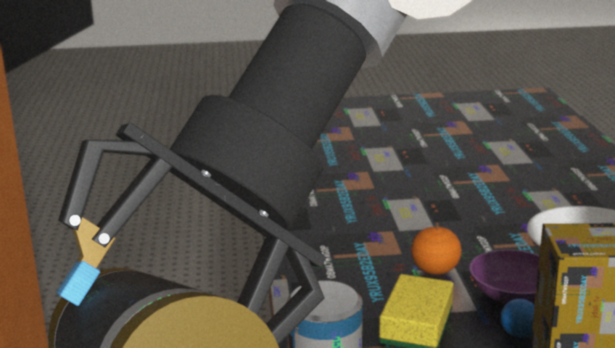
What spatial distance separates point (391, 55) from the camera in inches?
188.54

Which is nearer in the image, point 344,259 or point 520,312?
point 520,312

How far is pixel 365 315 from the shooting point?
3.366ft

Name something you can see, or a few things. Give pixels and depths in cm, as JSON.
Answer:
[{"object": "bottle", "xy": [154, 317], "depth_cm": 30.1}, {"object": "bowl", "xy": [506, 275], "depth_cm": 109.1}]

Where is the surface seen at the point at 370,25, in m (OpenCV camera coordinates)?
(0.030, -0.071, 0.417)

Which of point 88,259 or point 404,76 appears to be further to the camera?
point 404,76

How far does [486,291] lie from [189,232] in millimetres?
1912

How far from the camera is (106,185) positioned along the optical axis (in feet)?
10.507

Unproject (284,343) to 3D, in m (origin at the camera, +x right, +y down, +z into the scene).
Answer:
(-0.026, 0.189, 0.975)

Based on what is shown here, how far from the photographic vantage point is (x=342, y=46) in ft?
1.368

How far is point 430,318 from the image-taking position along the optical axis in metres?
0.952

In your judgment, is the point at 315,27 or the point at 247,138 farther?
the point at 315,27

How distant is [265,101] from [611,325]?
523 millimetres

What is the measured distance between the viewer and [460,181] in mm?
1381

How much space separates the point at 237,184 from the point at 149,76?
4.216 m

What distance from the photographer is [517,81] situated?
4.301m

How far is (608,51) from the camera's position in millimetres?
4790

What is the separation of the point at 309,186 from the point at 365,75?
408.6cm
